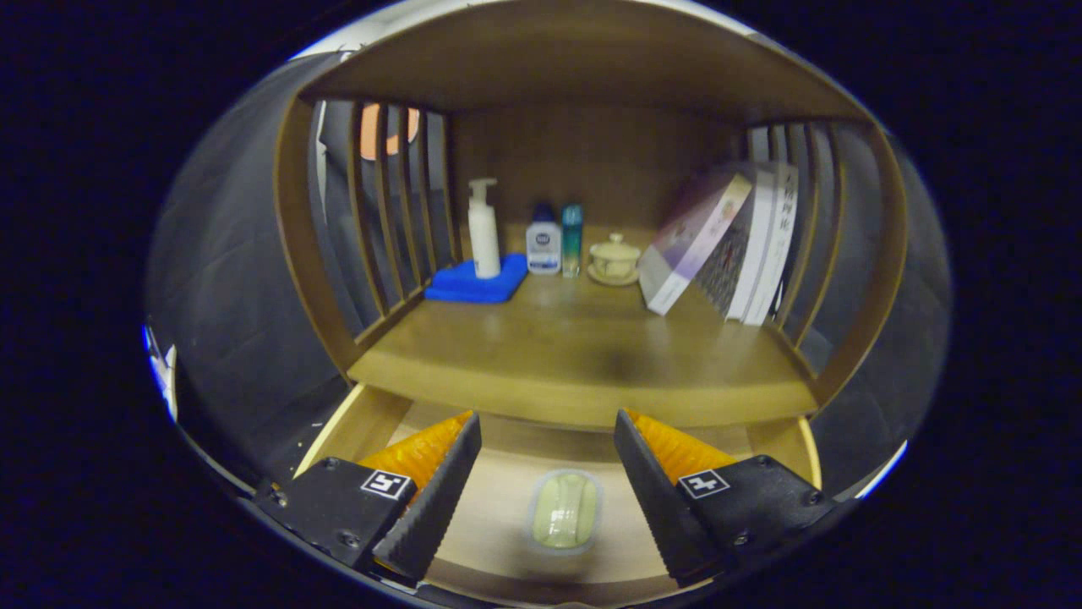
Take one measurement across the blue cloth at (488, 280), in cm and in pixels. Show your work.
True size: about 16.4 cm
Edges: (425, 290), (525, 275)
Size in pixels = sqrt((525 - 425)^2 + (290 - 275)^2) = 101 px
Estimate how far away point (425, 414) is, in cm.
32.0
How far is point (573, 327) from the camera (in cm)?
32.8
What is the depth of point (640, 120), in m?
0.318
